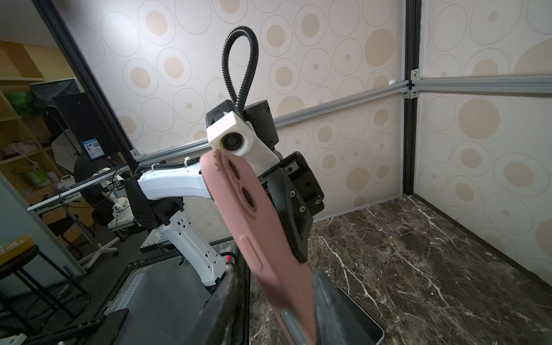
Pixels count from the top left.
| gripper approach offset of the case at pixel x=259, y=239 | 1.5 centimetres |
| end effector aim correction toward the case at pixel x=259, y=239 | 0.7 centimetres to the left, then 1.1 centimetres up |
